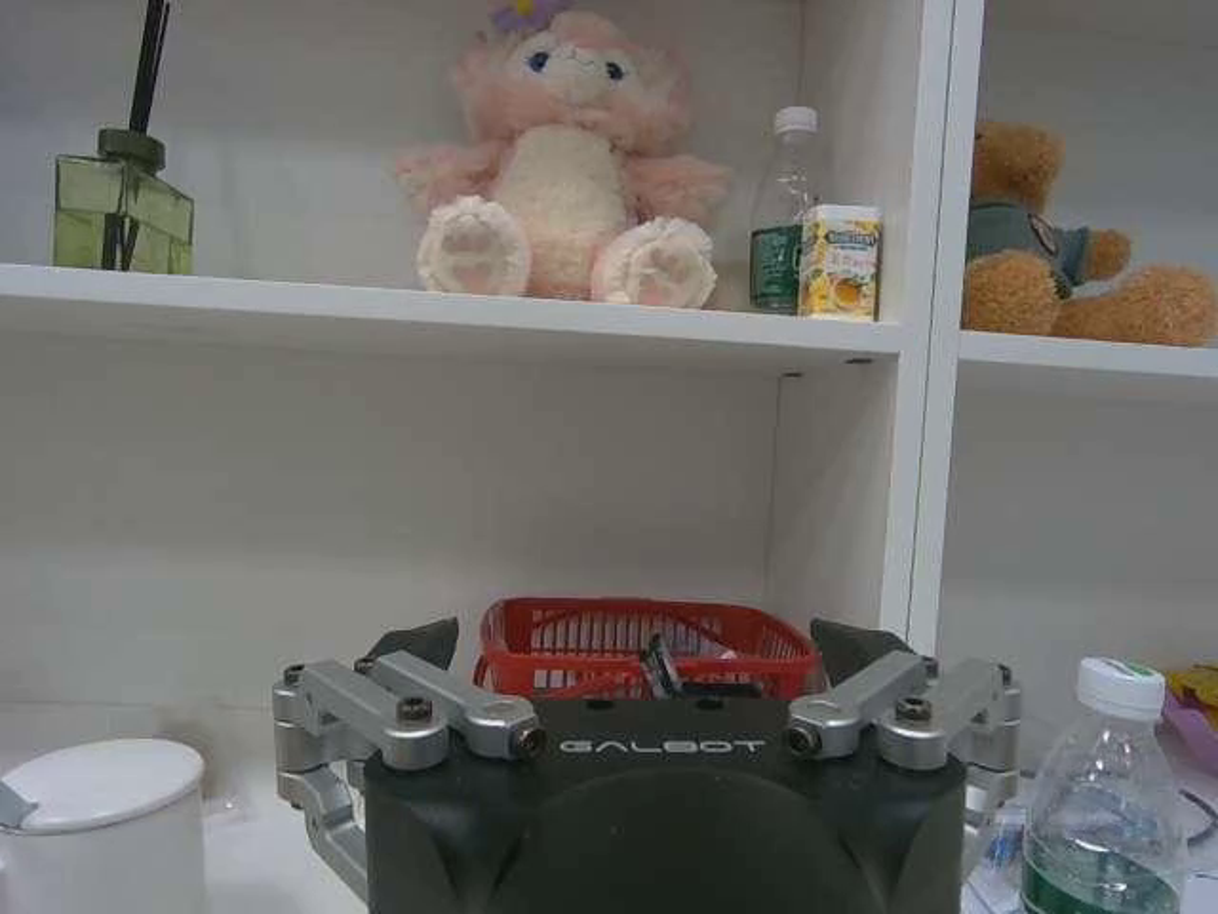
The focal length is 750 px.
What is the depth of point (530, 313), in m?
0.439
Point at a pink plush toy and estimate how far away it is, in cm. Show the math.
Position in the image: (568, 200)
Edges: (439, 146), (717, 166)
Size in pixels = √((717 - 439)² + (166 - 146)²) = 279 px
Real size ≈ 20.8 cm
Distance = focal length × real size / size in pixels = 750 × 20.8 / 279 = 55.9 cm
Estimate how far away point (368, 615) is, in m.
0.681
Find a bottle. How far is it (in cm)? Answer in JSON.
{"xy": [1100, 842], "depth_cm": 31.9}
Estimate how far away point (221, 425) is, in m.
0.662
